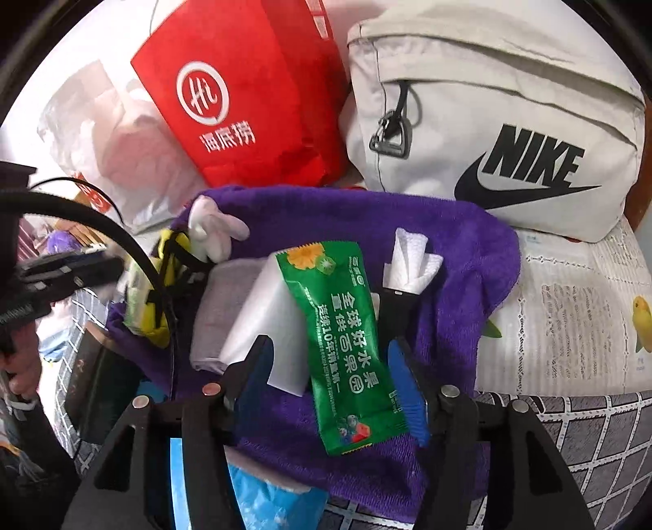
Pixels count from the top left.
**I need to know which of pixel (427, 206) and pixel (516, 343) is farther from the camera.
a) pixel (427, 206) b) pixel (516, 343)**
a

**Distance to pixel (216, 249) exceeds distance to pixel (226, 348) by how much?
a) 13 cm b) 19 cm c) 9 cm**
c

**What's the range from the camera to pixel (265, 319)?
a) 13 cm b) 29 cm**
a

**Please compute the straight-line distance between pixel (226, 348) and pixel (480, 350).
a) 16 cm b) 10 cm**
a

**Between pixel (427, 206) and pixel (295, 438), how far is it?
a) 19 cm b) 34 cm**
a

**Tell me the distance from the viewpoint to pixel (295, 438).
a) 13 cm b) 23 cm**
a

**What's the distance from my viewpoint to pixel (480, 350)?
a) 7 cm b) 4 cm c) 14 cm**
c

